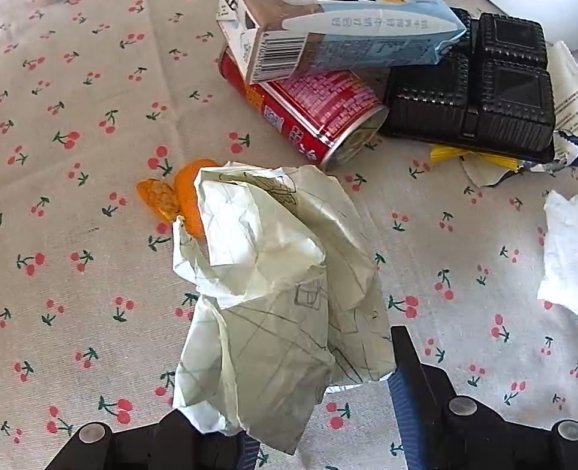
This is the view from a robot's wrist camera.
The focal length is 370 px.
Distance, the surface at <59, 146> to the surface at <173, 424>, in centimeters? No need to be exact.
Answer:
Around 18 centimeters, point to point.
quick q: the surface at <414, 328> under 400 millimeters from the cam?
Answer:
yes
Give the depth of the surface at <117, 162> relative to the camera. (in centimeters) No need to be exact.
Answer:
Estimated at 18 centimeters.
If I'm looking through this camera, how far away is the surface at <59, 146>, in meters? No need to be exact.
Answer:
I'd say 0.18 meters.
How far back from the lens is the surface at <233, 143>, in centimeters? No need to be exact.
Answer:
It's roughly 20 centimeters from the lens.
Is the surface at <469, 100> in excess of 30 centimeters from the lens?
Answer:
no
